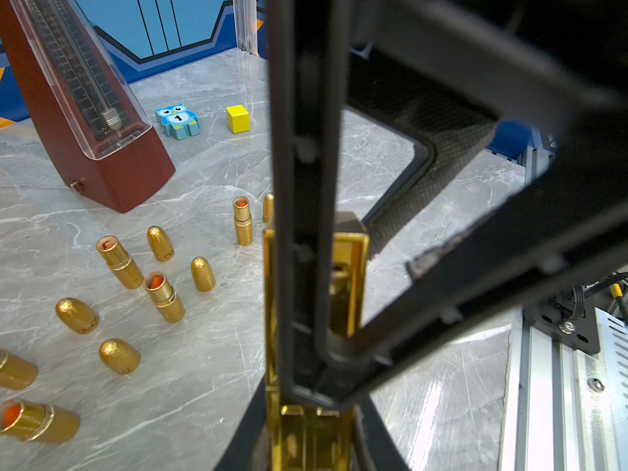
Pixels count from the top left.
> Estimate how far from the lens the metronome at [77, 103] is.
248 mm.
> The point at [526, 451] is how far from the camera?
225 mm.
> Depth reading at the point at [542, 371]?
268 mm.
